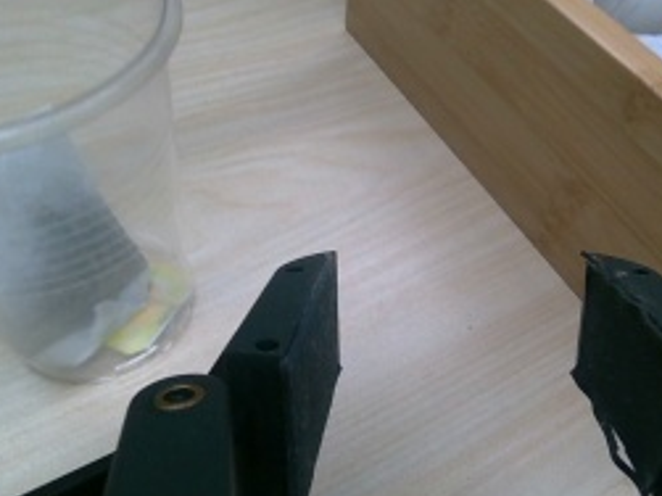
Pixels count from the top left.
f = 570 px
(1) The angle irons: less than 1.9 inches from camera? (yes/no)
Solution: not in view
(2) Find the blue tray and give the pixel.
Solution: no blue tray in this image
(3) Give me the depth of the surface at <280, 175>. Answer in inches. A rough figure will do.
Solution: approx. 8 inches
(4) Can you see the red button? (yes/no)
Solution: no
